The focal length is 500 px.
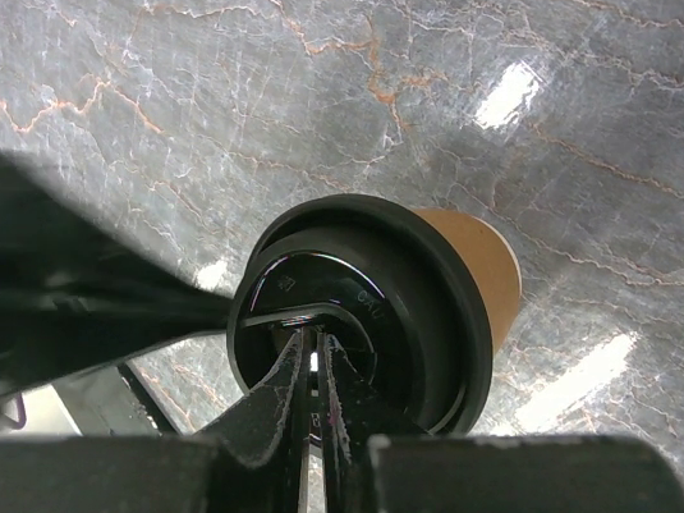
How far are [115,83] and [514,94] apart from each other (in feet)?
0.906

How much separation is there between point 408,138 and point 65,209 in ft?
0.506

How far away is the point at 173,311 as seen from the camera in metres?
0.158

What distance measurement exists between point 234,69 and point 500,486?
287 millimetres

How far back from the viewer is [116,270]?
140mm

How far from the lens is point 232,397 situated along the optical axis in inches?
3.72

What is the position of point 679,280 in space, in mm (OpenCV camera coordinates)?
(121, 9, 182)

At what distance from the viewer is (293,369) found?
112mm

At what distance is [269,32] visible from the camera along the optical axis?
0.266 meters

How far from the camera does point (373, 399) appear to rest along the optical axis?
0.094 meters

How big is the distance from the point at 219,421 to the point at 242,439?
0.011 m

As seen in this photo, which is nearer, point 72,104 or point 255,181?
point 255,181

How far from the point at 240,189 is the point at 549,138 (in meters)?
0.172

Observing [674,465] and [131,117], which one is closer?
[674,465]

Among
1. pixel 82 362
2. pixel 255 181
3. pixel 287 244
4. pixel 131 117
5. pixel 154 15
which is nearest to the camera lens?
pixel 82 362

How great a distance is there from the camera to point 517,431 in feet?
0.744

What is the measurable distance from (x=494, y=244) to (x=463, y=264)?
65mm

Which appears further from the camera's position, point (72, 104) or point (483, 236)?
point (72, 104)

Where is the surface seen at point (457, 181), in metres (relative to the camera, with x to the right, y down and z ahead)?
(0.050, -0.033, 0.222)

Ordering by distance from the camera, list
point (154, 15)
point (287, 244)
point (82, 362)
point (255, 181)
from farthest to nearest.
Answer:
1. point (154, 15)
2. point (255, 181)
3. point (287, 244)
4. point (82, 362)

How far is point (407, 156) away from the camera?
234 mm

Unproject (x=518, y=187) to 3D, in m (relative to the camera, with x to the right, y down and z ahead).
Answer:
(0.072, -0.028, 0.208)

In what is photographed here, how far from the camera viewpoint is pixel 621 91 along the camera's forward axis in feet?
0.600
